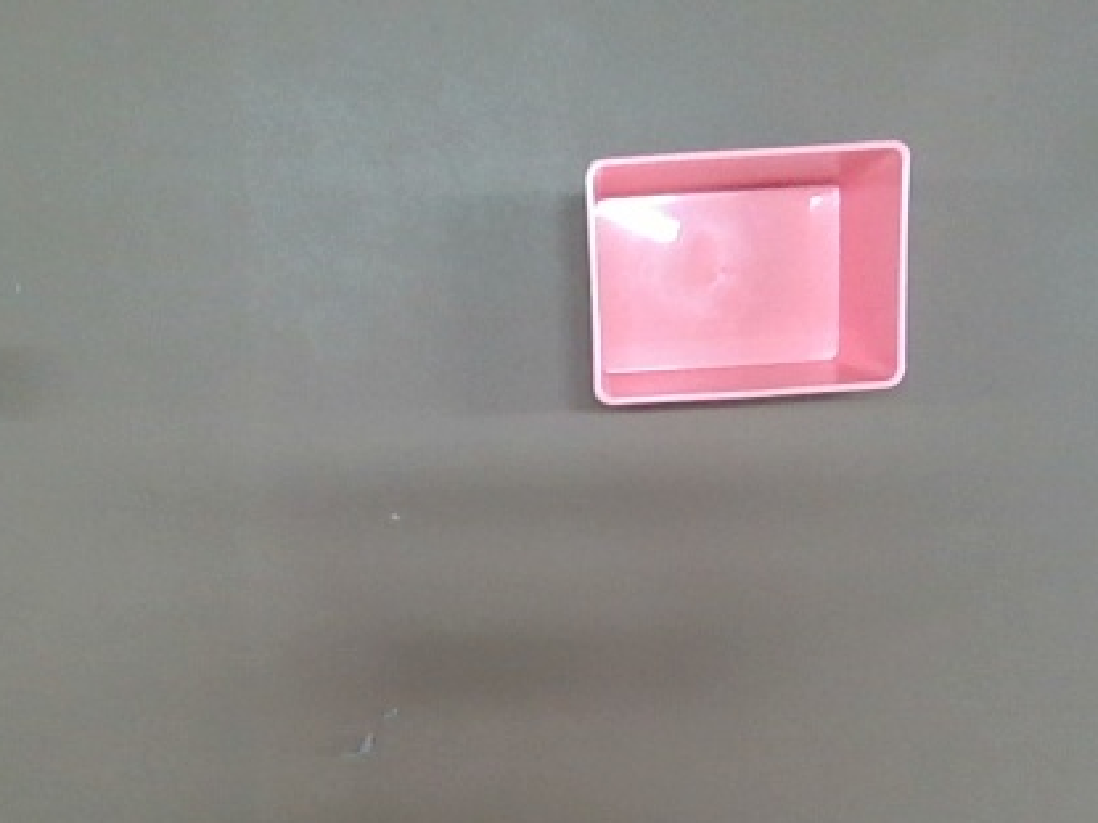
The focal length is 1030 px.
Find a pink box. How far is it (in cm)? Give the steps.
Position in the image: (744, 265)
Endpoints: (592, 280), (903, 265)
Span in pixels = √((903 − 592)² + (280 − 265)²) = 311 px
Real span ≈ 15.1 cm
Distance = focal length × real span / span in pixels = 1030 × 15.1 / 311 = 50.0 cm
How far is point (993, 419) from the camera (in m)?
0.548
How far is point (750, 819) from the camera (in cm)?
60.2
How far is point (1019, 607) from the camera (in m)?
0.572
